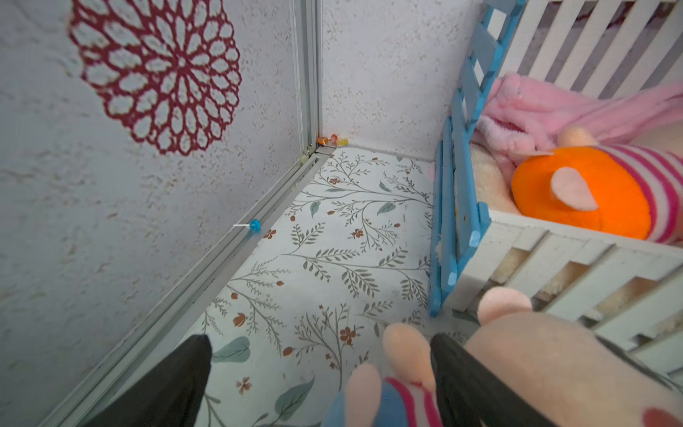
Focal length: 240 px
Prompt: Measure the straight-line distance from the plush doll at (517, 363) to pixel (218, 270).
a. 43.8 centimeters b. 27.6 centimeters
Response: b

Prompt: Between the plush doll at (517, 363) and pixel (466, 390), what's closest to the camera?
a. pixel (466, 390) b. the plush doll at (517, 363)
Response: a

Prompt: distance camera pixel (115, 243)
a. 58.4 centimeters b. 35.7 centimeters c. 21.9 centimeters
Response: c

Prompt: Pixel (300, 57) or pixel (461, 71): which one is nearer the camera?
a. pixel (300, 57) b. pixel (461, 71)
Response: b

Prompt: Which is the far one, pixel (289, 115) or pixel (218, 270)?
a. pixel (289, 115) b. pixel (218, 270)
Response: a

